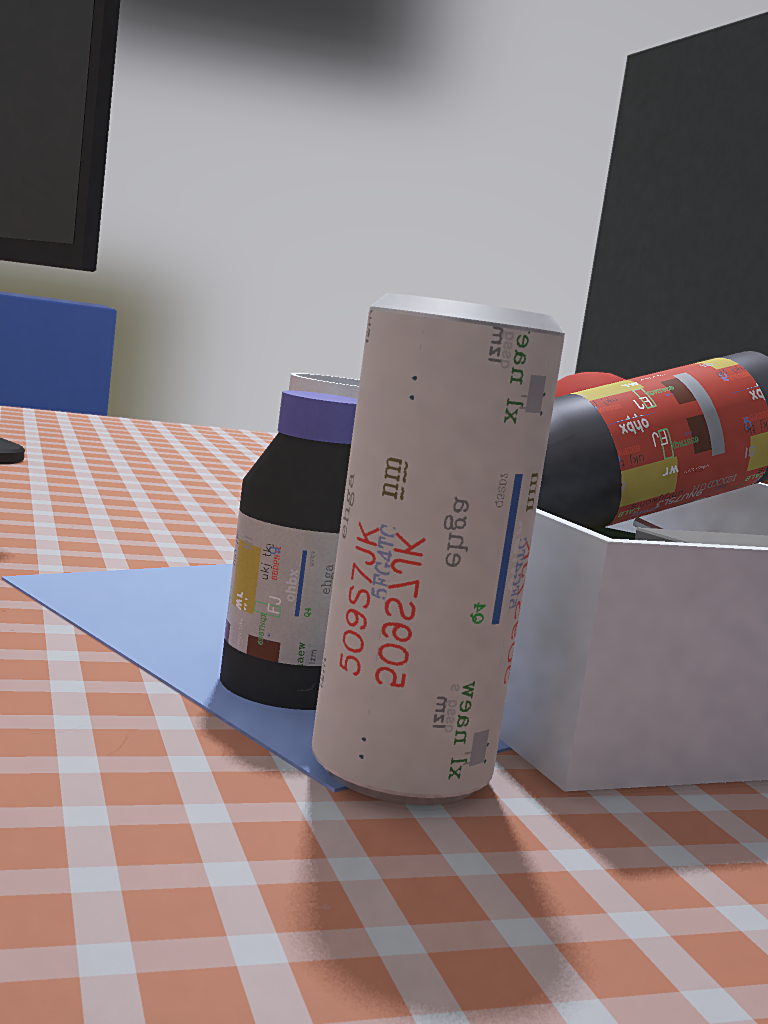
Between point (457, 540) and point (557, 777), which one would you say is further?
point (557, 777)

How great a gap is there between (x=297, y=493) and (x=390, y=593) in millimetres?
71

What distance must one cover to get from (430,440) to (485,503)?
0.071 feet

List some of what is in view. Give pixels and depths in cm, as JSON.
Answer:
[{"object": "bottle", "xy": [657, 441], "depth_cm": 43.4}]

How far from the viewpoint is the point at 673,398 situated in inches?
17.42

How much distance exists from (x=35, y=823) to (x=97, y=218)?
34.7 cm

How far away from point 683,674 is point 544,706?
0.139ft

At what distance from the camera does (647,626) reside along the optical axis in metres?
0.318

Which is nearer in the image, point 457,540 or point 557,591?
point 457,540

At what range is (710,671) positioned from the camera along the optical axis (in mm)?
331

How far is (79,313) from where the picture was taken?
2.483 meters

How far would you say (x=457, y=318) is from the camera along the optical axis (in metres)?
0.270

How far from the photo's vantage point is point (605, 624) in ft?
1.024

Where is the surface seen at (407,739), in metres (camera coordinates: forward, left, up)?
(0.289, -0.006, -0.060)

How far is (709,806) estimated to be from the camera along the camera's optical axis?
12.83 inches

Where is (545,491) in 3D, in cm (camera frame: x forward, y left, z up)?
(42.9, -6.3, 0.8)

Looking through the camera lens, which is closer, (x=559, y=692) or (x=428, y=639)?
(x=428, y=639)

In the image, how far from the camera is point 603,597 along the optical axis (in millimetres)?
310
